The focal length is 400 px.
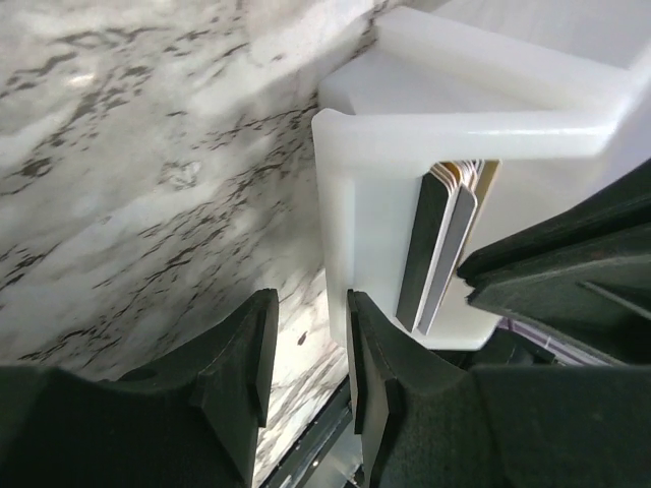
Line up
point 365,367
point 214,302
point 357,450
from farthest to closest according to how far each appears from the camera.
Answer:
point 357,450, point 214,302, point 365,367

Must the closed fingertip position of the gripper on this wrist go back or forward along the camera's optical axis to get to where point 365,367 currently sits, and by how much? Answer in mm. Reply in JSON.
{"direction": "back", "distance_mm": 45}

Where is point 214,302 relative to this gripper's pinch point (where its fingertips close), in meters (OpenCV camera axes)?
(-0.032, -0.001, -0.014)

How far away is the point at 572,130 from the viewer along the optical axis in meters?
0.096

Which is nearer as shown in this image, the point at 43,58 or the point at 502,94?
the point at 43,58

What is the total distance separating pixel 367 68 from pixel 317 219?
0.063m

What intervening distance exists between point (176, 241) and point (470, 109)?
0.278 ft

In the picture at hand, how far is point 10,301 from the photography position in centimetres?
7.8

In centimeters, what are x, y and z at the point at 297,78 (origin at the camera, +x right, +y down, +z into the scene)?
(-0.9, -5.0, 11.6)

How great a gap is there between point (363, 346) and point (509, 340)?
0.357 m

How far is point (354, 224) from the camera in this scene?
121mm

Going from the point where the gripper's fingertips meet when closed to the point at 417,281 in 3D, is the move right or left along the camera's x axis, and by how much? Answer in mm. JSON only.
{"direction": "right", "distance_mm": 40}

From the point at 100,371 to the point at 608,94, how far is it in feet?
0.485

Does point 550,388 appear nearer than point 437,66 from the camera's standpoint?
Yes

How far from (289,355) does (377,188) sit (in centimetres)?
13.2

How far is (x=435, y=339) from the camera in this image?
0.181m

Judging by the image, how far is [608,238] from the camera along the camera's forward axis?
0.419ft

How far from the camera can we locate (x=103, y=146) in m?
0.078

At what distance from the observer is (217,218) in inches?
4.56

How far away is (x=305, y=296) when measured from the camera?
19.6 cm

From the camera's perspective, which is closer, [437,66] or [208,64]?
[208,64]

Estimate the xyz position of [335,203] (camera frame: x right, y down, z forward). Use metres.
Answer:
(0.002, -0.013, 0.113)

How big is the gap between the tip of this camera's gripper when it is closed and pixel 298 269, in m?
0.029

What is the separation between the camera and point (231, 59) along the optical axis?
0.094 m

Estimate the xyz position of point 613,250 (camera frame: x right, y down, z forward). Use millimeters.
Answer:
(88, 1, 122)

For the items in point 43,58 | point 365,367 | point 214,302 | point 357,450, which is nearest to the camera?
point 43,58
